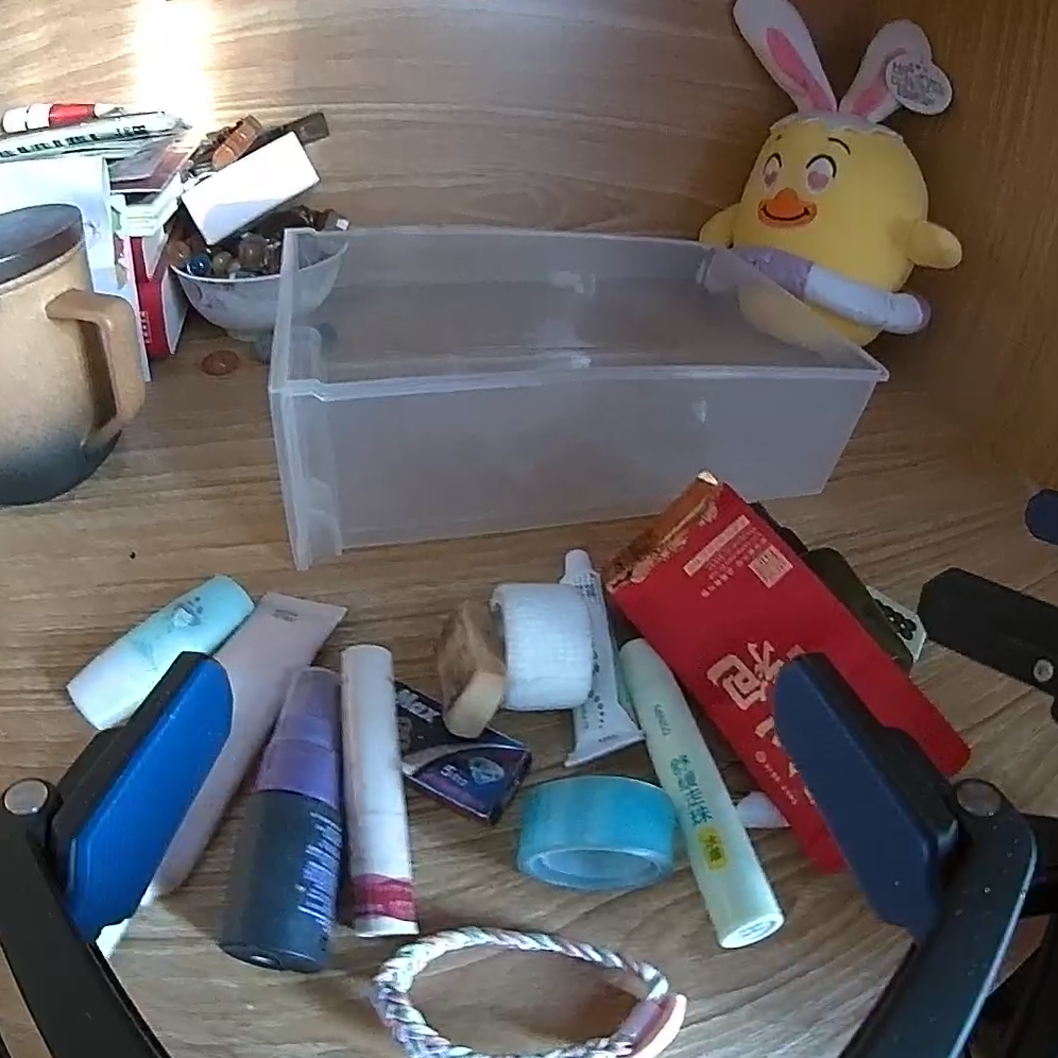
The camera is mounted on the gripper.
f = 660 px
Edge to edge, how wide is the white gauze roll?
Roughly 25 millimeters
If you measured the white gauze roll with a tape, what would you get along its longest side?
Roughly 36 millimeters
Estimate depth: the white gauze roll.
Roughly 180 millimeters
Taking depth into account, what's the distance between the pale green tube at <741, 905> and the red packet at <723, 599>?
Roughly 98 millimeters
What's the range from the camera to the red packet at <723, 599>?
Roughly 195 millimeters
